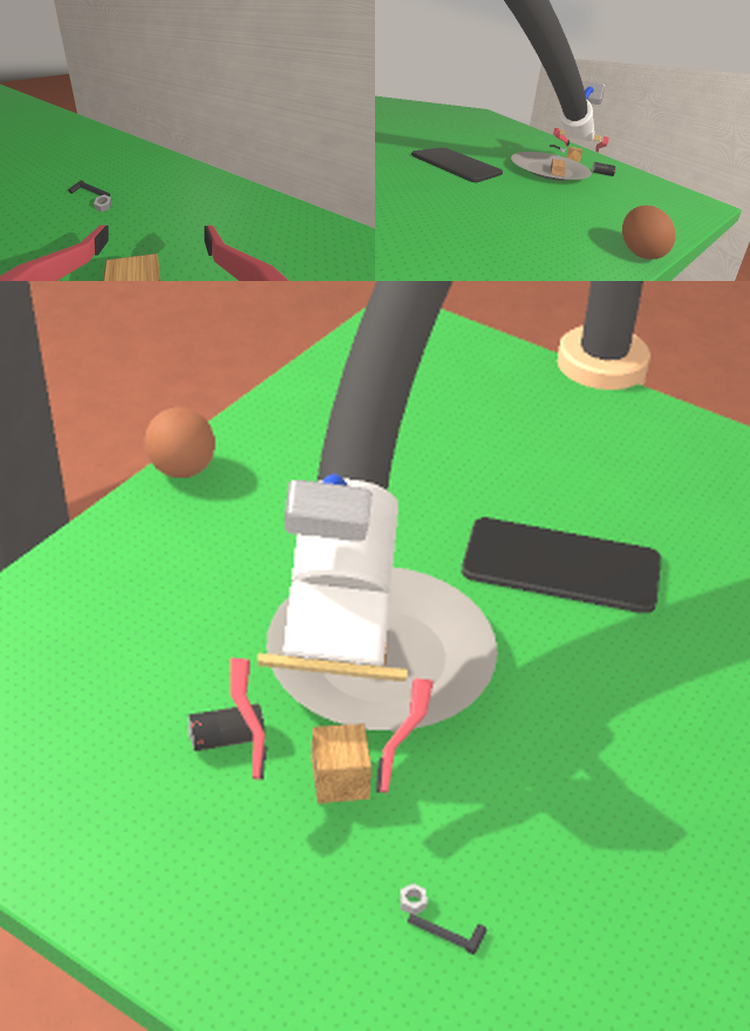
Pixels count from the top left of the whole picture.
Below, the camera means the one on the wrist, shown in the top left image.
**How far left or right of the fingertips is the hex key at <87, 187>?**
0.091 m left

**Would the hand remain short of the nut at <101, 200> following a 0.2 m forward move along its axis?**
no

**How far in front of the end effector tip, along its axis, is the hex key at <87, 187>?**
0.085 m

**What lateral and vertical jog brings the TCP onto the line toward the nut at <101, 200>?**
0.069 m left, then 0.005 m up

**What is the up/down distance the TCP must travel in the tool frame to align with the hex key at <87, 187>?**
0.017 m up

